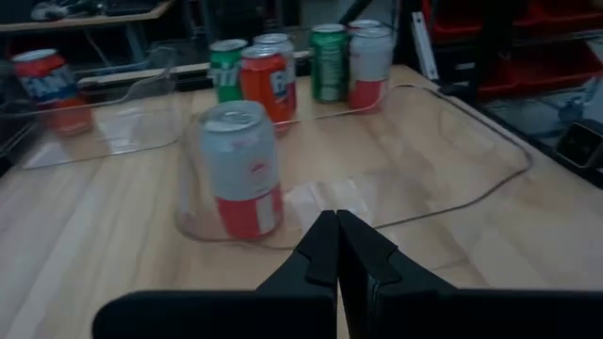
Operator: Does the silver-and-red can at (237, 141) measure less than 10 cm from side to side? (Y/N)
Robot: Y
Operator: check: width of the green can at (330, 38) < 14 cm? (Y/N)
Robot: Y
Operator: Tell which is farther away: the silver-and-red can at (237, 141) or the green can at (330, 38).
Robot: The green can
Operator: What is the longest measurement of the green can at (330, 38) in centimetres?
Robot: ~12.7 cm
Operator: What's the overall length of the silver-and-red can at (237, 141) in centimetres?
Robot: ~12.7 cm
